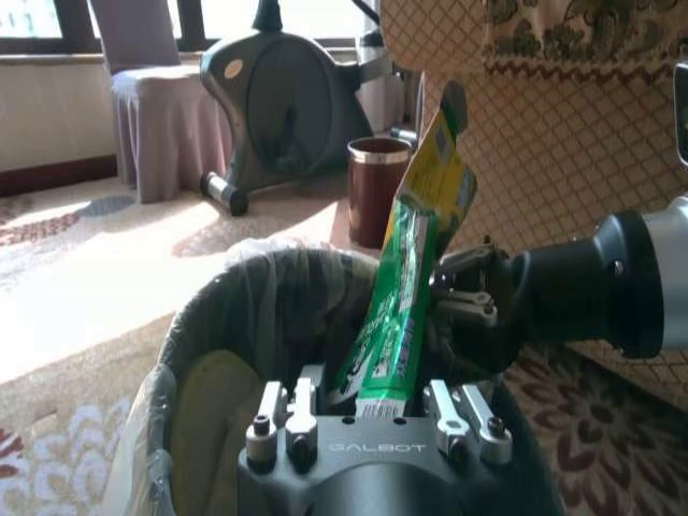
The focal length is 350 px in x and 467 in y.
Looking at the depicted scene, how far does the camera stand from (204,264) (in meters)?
1.164

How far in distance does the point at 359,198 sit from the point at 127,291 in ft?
2.529

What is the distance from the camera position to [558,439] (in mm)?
652

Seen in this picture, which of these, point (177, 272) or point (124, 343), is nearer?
point (124, 343)

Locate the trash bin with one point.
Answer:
(214, 312)

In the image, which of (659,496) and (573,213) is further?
(573,213)

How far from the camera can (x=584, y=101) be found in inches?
25.70

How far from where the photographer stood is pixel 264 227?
55.42 inches

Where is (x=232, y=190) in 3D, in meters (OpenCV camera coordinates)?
(-0.498, -0.228, 1.500)

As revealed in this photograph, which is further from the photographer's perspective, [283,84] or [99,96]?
[99,96]

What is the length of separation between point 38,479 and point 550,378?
1.001 m

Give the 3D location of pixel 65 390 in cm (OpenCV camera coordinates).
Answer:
(-61.4, 21.0, 74.9)

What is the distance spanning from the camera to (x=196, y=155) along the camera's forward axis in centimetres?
177.0

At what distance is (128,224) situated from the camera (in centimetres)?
145.9

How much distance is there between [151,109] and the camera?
1620mm

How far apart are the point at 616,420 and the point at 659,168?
0.367 m

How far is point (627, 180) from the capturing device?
2.059 ft

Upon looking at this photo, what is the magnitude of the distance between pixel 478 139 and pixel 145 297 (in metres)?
0.980
